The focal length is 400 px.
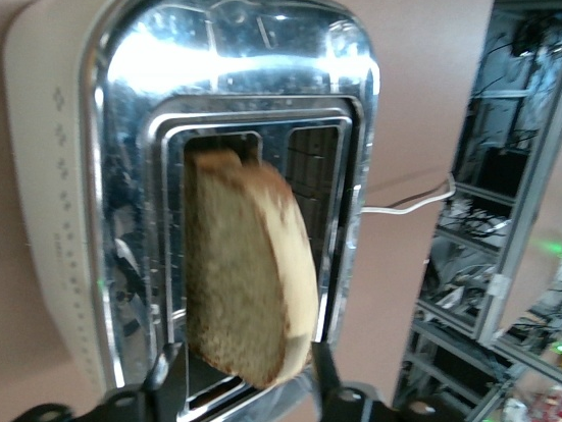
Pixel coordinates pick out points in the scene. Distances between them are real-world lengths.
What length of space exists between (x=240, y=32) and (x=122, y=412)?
129 mm

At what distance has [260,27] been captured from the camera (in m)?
0.147

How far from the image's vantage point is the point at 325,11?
16.7cm

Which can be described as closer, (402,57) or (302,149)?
(302,149)

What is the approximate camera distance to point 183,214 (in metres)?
0.153

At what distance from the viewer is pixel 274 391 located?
0.237m

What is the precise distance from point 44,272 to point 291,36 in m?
0.209

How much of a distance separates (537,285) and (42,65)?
5.804 feet

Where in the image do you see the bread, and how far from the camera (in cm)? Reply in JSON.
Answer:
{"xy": [241, 277], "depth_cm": 16.1}

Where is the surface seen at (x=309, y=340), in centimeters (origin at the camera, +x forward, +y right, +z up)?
(16.2, 1.2, -5.4)

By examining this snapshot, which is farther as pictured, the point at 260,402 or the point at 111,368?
the point at 260,402

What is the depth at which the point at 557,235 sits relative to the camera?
1446 millimetres

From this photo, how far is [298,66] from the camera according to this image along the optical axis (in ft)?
0.539

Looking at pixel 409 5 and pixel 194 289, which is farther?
pixel 409 5

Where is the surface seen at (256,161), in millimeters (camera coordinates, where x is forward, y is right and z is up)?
(167, -10, 21)

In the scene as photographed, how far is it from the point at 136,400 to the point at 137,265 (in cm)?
5.2

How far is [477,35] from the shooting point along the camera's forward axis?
0.608m

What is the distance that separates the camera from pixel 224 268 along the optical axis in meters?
0.166
